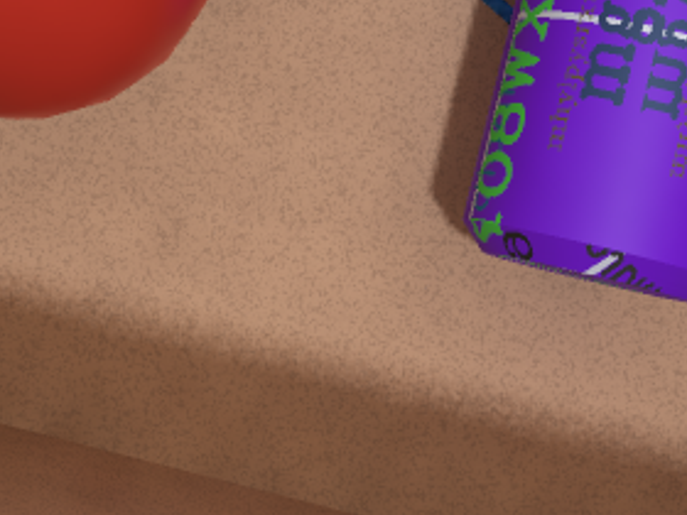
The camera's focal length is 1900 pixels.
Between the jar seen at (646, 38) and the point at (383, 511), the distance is 0.135 m.
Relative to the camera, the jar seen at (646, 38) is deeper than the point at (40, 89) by 0.062 m.
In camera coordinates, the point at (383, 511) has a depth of 0.464 m.
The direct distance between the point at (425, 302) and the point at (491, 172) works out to 0.056 m.
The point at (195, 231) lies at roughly 0.467 m from the camera.
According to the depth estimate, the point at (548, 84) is 0.411 m from the camera.
